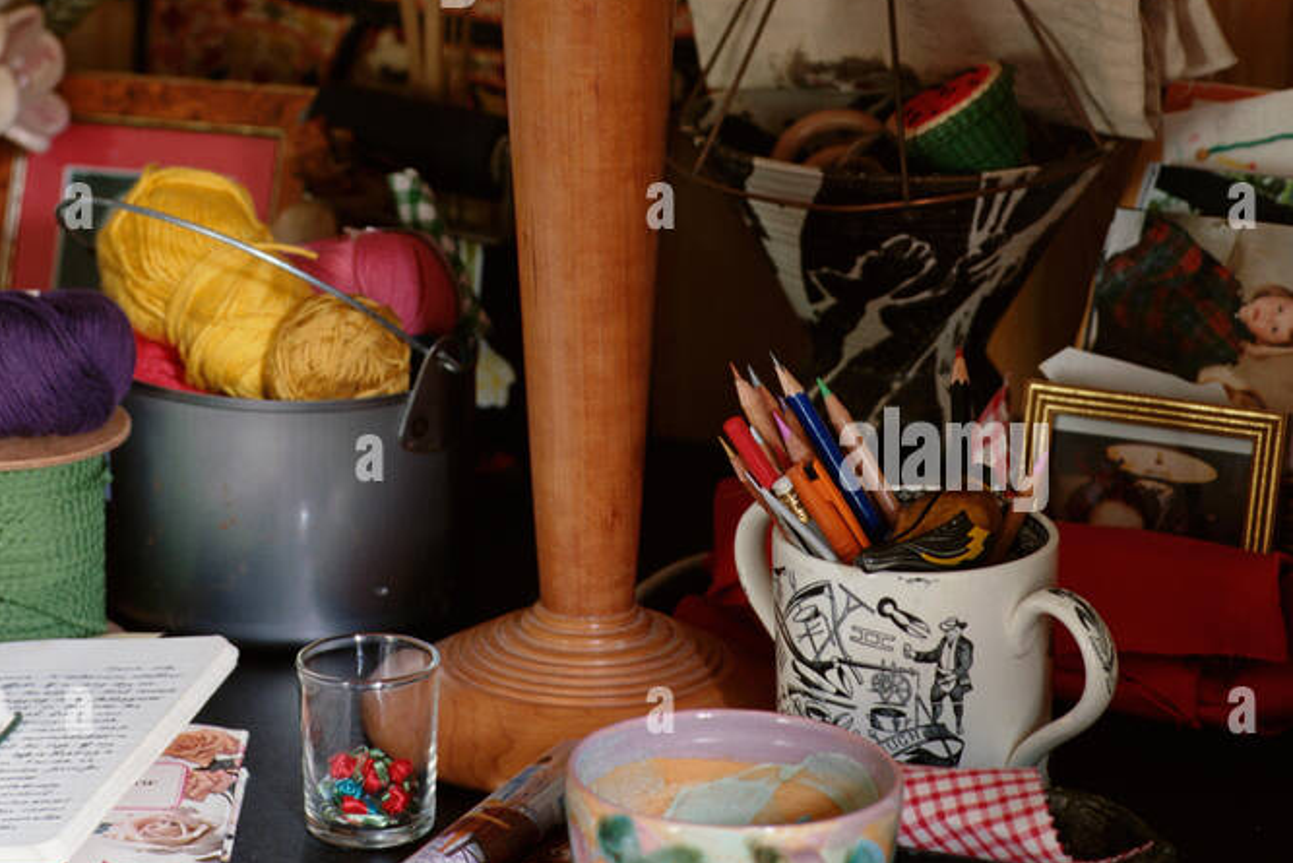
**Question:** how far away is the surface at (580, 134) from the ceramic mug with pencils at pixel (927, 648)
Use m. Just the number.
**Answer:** 0.21

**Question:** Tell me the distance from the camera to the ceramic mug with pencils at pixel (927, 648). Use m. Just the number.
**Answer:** 1.60

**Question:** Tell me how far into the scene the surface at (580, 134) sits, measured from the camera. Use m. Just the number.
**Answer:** 1.66

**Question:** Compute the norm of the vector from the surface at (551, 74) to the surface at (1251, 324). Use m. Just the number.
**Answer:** 0.30

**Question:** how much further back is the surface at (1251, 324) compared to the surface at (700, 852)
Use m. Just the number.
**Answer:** 0.30

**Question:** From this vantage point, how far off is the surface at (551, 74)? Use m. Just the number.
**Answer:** 1.66

